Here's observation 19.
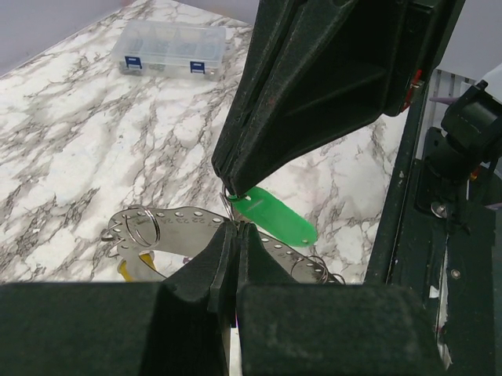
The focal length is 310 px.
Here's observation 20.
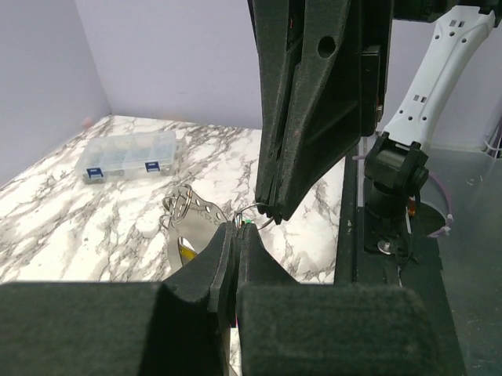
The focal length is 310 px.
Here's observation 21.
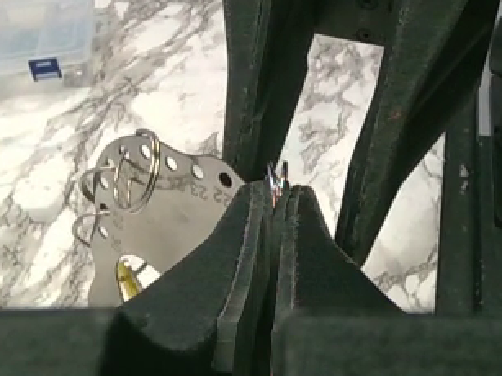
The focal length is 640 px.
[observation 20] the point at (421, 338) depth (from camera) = 3.1 centimeters
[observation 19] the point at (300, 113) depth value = 12.8 centimeters
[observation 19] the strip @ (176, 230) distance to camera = 15.2 centimeters
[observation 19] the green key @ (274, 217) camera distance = 15.8 centimeters
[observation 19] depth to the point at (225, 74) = 61.6 centimeters
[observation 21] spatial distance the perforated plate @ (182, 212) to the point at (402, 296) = 30.7 centimeters
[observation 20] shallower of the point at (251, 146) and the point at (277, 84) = The point at (277, 84)
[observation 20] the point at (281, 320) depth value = 3.1 centimeters
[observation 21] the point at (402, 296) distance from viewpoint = 45.5 centimeters
